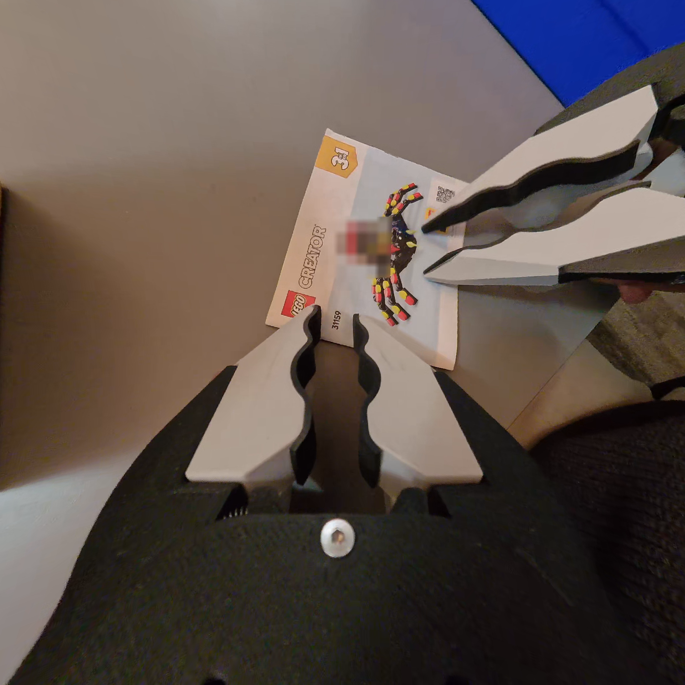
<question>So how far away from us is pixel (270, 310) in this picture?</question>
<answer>The picture puts pixel (270, 310) at a depth of 15.0 centimeters.</answer>
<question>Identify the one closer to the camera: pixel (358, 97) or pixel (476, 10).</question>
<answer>Between pixel (476, 10) and pixel (358, 97), the nearer to the camera turns out to be pixel (358, 97).</answer>
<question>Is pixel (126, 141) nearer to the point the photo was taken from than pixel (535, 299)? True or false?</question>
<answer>True.</answer>
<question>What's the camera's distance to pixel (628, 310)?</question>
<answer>Looking through the camera, pixel (628, 310) is about 116.4 centimeters away.</answer>
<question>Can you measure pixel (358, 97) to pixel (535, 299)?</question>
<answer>The actual distance between pixel (358, 97) and pixel (535, 299) is close to 18.1 centimeters.</answer>
